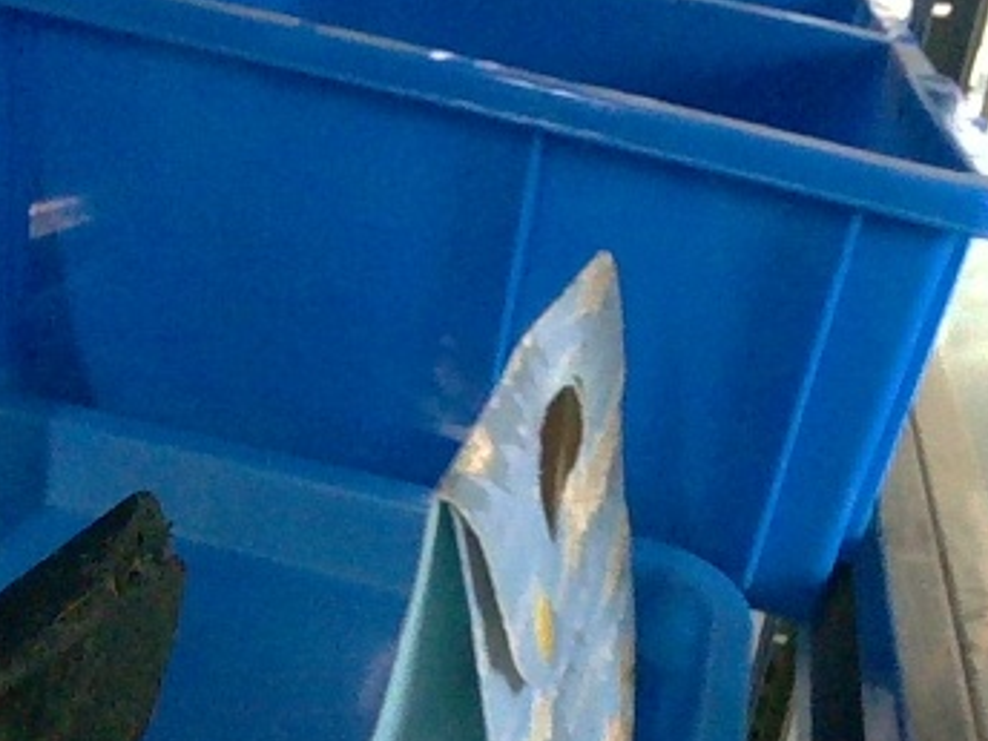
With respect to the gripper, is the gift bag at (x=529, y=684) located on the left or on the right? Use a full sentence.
To reach the gift bag at (x=529, y=684), the hand has to go left.
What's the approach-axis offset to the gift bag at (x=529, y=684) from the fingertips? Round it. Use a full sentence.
Along where the gripper points, the separation between its tips and the gift bag at (x=529, y=684) is 6 centimeters.
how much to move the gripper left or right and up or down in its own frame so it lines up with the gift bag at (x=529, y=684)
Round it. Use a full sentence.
Move the gripper 1 centimeter to the left and 9 centimeters down.
